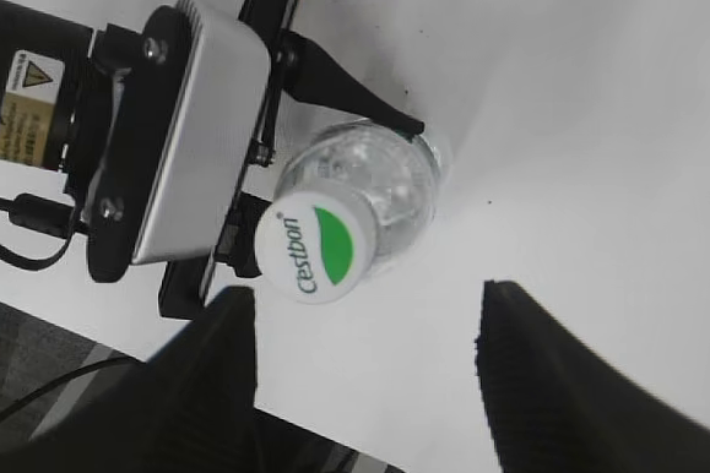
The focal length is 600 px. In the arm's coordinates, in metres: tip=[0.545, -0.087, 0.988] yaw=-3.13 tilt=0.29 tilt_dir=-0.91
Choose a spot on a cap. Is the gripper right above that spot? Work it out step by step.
Cap: pixel (315, 246)
Where the gripper would land: (417, 210)
Gap right in the picture ~ -0.020 m
Gap up in the picture ~ 0.007 m (measured in the arm's xy plane; from this camera angle, the point appears below the landing spot)
Picture right, in the arm's axes = (cos(yaw), sin(yaw)) = (cos(-3.13), sin(-3.13)) = (-1.000, -0.012)
Picture up, in the arm's axes = (-sin(yaw), cos(yaw)) = (0.012, -1.000)
Move = gap right * picture right + gap up * picture up = -0.020 * (-1.000, -0.012) + 0.007 * (0.012, -1.000) = (0.020, -0.007) m
Goal = tip + move = (0.545, -0.087) + (0.020, -0.007) = (0.565, -0.094) m
Length of the move = sqrt(0.020**2 + (-0.007)**2) = 0.021 m
Lined up (within 0.02 m)? 0.021 >= 0.02, so no
